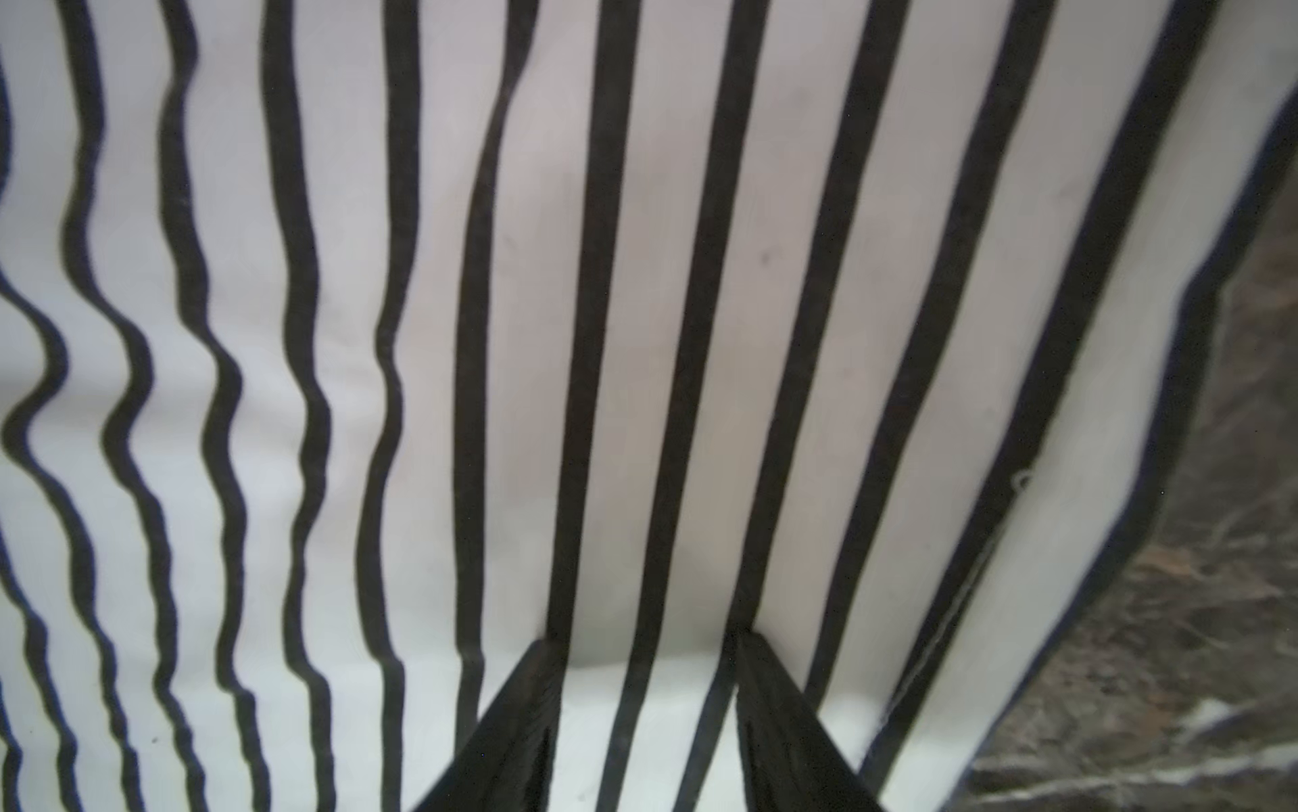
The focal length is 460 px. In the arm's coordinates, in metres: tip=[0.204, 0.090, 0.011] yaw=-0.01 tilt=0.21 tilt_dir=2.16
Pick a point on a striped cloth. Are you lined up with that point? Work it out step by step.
Striped cloth: at (624, 328)
Where the gripper would land: (646, 649)
Gap right in the picture ~ -0.004 m
Gap up in the picture ~ 0.064 m
Picture right, in the arm's axes = (cos(yaw), sin(yaw)) = (cos(-0.01), sin(-0.01)) = (1.000, -0.010)
Picture up, in the arm's axes = (-sin(yaw), cos(yaw)) = (0.010, 1.000)
Move = gap right * picture right + gap up * picture up = -0.004 * (1.000, -0.010) + 0.064 * (0.010, 1.000) = (-0.003, 0.064) m
New position = tip + move = (0.204, 0.090) + (-0.003, 0.064) = (0.201, 0.154) m
Length of the move = sqrt((-0.003)**2 + 0.064**2) = 0.064 m
Lined up (within 0.02 m)? 0.064 >= 0.02, so no
